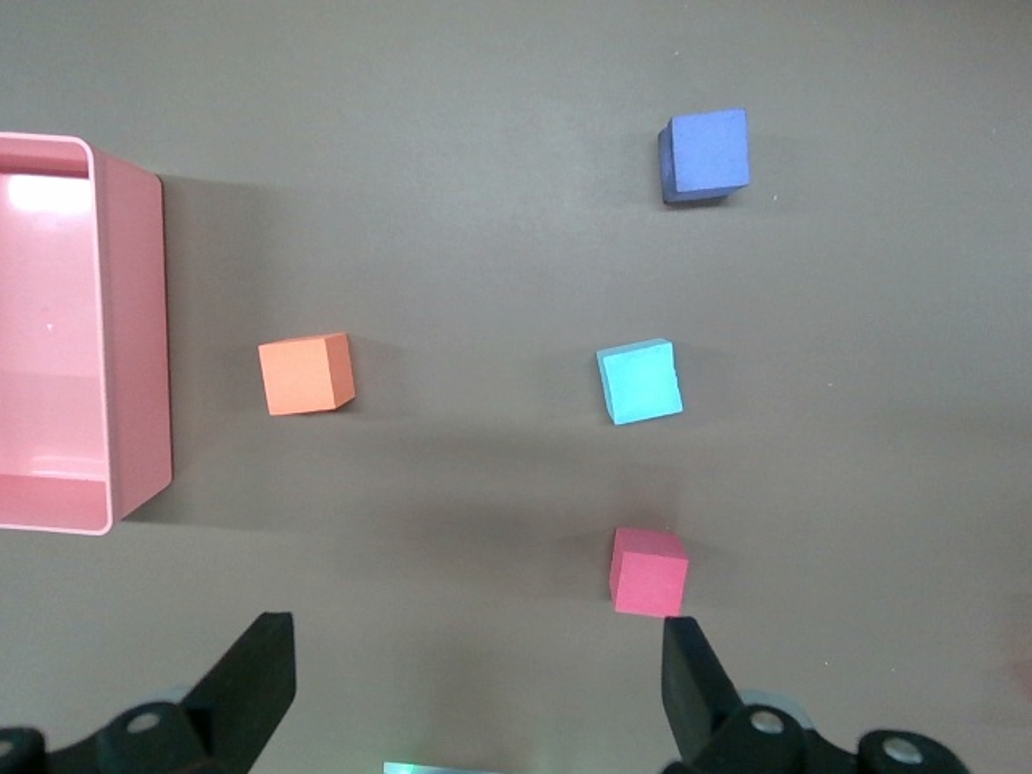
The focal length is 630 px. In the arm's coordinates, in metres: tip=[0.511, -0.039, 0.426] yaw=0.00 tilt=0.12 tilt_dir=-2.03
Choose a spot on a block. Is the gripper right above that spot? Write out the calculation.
Block: pixel (639, 378)
Going straight down, the gripper lands at: (534, 369)
Error right in the image ≈ 0.089 m
Error up in the image ≈ 0.001 m
Image right, in the arm's axes = (cos(yaw), sin(yaw)) = (cos(0.00), sin(0.00)) = (1.000, 0.000)
Image up, in the arm's axes = (-sin(yaw), cos(yaw)) = (0.000, 1.000)
Move = error right * image right + error up * image up = 0.089 * (1.000, 0.000) + 0.001 * (0.000, 1.000) = (0.089, 0.001) m
Target = tip + move = (0.511, -0.039) + (0.089, 0.001) = (0.600, -0.038) m
Length of the move = sqrt(0.089^2 + 0.001^2) = 0.089 m
Lined up (within 0.02 m)? 0.089 >= 0.02, so no
